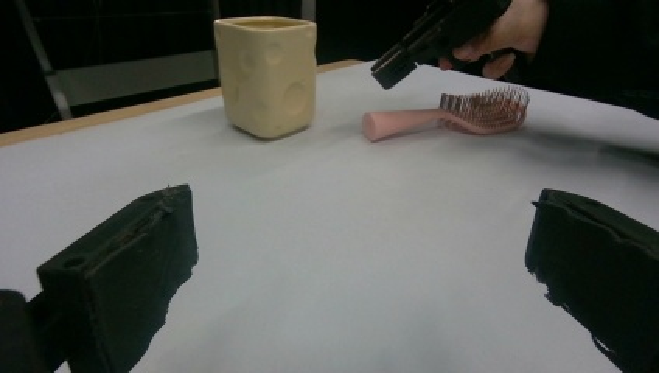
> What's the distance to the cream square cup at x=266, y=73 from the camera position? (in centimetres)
31.5 centimetres
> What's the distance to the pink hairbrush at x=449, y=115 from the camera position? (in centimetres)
39.0 centimetres
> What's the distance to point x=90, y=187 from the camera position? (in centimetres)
27.2 centimetres
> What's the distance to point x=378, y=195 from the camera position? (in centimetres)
28.1 centimetres
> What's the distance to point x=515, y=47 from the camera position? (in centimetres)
31.8 centimetres
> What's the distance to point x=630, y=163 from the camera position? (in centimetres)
34.6 centimetres
